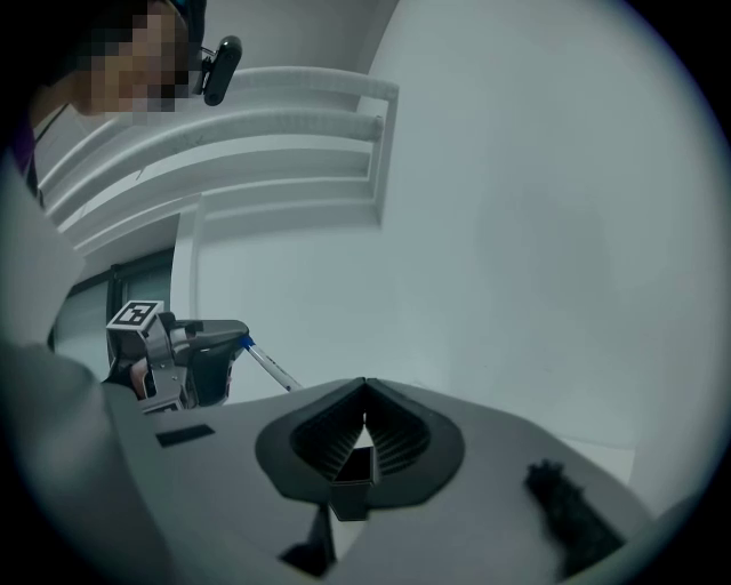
Find the pen and give the pixel. (271,366)
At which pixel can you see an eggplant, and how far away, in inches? not in frame
Give me the depth of point (362,203). approx. 36.3 in
Not the pixel distance, the real one: how far is point (488,354) from point (496,178)? approx. 17.2 in
